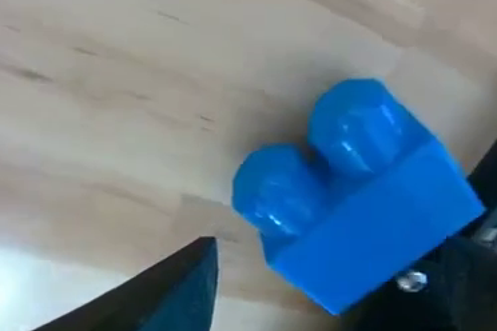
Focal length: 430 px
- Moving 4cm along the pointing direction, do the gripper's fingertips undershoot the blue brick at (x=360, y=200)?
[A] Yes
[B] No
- [B]
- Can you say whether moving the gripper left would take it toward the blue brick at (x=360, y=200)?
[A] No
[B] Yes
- [A]
